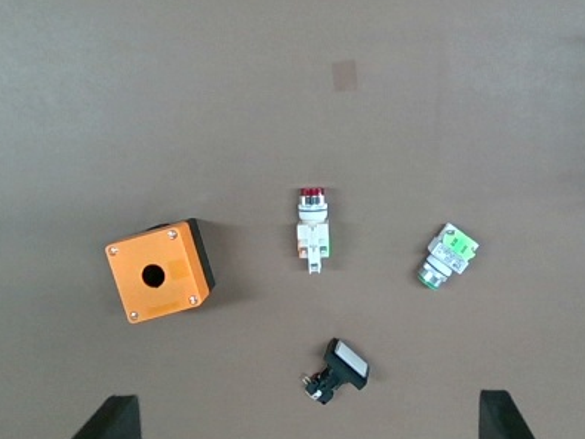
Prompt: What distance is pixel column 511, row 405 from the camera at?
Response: 5.3 in

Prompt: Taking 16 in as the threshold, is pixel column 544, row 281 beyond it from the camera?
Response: Yes

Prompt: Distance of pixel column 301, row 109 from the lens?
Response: 22.5 in

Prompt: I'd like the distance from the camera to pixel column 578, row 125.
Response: 21.7 in

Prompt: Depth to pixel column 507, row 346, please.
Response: 23.3 in

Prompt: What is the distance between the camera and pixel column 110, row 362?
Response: 24.8 in

